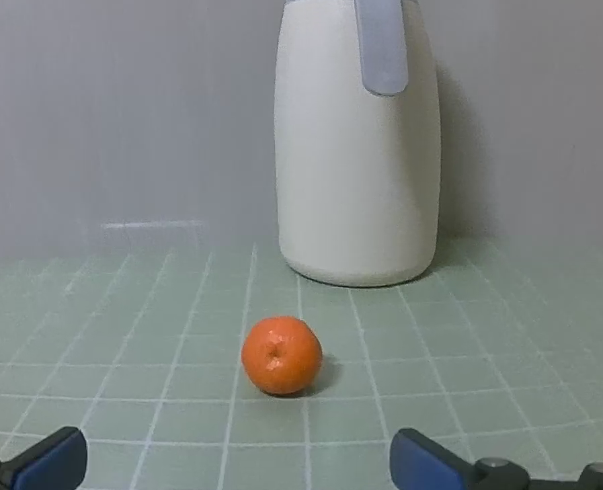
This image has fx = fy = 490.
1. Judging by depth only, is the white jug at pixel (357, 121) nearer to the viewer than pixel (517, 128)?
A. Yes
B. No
A. Yes
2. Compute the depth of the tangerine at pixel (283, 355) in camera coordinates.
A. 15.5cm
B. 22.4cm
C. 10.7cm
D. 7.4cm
B. 22.4cm
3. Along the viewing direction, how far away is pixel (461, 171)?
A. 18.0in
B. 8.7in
A. 18.0in
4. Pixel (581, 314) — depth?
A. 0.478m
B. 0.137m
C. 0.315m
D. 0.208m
C. 0.315m
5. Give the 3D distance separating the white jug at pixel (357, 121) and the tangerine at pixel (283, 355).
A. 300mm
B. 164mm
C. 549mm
B. 164mm
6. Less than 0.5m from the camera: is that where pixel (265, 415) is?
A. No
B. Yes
B. Yes
